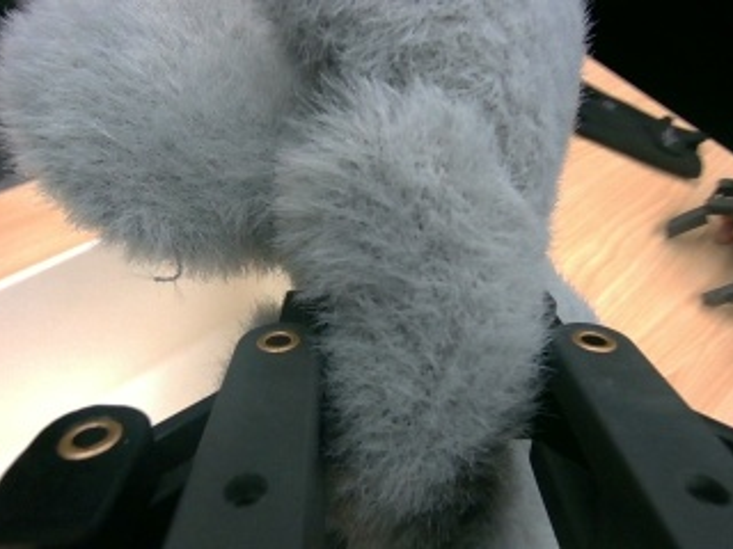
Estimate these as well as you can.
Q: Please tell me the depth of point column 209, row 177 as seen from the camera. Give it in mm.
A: 91
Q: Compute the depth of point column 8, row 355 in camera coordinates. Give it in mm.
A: 267
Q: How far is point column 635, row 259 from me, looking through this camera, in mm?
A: 488
